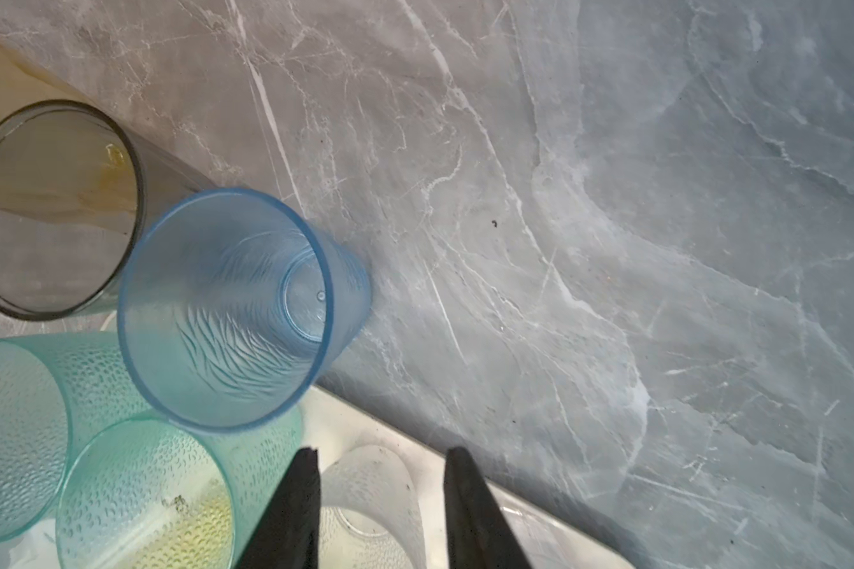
In the photo, the frosted teal tumbler at 18,400 is found to the left of the gripper.
